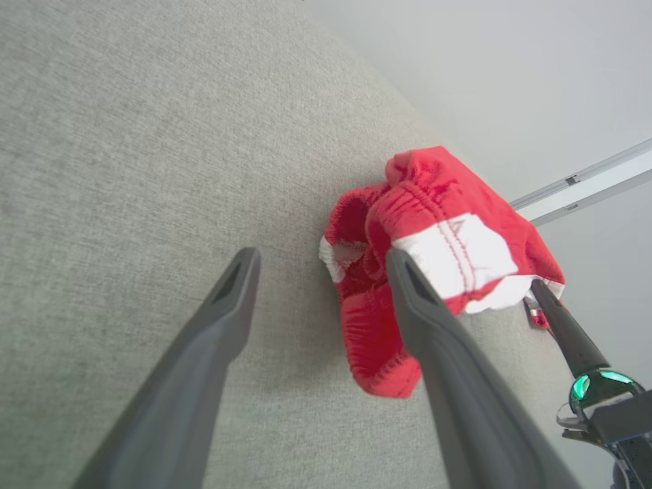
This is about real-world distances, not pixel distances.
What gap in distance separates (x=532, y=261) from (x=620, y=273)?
97.2 centimetres

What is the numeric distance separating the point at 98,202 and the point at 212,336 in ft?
0.304

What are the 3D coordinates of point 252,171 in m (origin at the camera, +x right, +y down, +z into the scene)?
(-0.042, -0.042, 0.190)

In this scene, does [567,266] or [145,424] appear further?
[567,266]

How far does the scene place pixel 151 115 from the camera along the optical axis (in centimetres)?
15.8

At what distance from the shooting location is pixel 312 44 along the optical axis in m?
0.309

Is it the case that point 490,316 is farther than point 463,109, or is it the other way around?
point 463,109

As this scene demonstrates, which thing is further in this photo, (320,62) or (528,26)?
(528,26)

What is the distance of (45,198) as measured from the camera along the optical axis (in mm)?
118

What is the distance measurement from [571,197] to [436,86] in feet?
2.273

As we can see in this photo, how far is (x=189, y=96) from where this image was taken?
17.8 centimetres

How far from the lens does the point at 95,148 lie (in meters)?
0.135

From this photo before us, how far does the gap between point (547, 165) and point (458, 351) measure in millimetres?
1262

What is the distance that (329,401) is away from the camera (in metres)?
0.183

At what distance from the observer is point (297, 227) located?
201 millimetres

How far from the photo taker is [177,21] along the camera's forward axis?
19.3 centimetres

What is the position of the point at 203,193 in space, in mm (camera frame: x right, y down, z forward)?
(-60, -25, 163)
